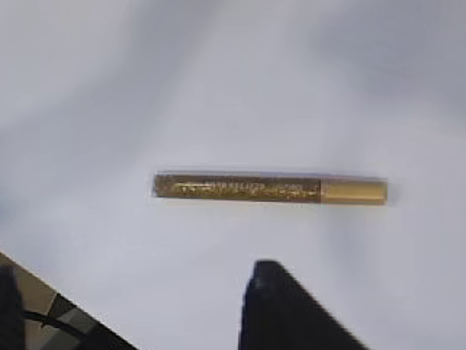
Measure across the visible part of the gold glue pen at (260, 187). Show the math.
True size ≈ 13.1 cm
Edges: (153, 184), (388, 191)
Size in the image = sqrt((388 - 153)^2 + (191 - 184)^2) = 235 px
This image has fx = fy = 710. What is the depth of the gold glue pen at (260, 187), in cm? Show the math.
Distance from the camera = focal length * true size / size in the image = 710 * 13.1 / 235 = 39.6 cm
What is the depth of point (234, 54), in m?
0.423
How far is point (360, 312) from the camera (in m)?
0.382
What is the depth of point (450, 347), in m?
0.364
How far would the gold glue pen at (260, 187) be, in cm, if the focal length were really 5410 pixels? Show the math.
Distance from the camera = focal length * true size / size in the image = 5410 * 13.1 / 235 = 301.6 cm
